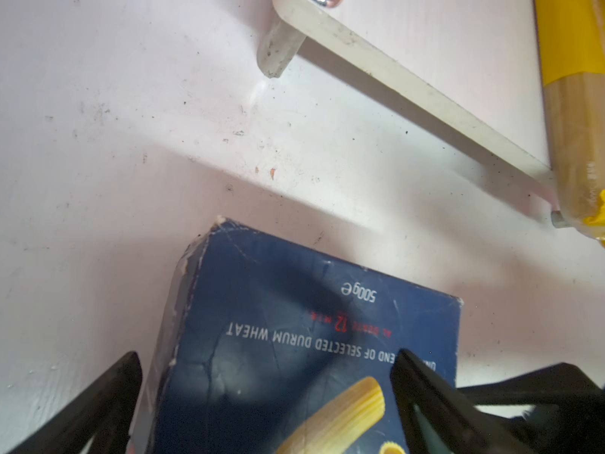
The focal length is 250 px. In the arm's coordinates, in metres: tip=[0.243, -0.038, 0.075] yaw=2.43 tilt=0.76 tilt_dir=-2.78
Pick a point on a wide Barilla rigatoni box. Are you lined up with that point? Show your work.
Wide Barilla rigatoni box: pixel (286, 330)
Going straight down, the gripper lands at: (263, 369)
Error right in the picture ≈ 0.008 m
Error up in the picture ≈ 0.014 m
Picture right, in the arm's axes = (cos(yaw), sin(yaw)) = (cos(2.43), sin(2.43)) = (-0.757, 0.653)
Picture up, in the arm's axes = (-sin(yaw), cos(yaw)) = (-0.653, -0.757)
Move = error right · picture right + error up · picture up = 0.008 · (-0.757, 0.653) + 0.014 · (-0.653, -0.757) = (-0.015, -0.005) m
Target = tip + move = (0.243, -0.038) + (-0.015, -0.005) = (0.228, -0.043) m
Distance to move = √((-0.015)² + (-0.005)²) = 0.016 m
Lined up (within 0.02 m)? 0.016 < 0.02, so yes
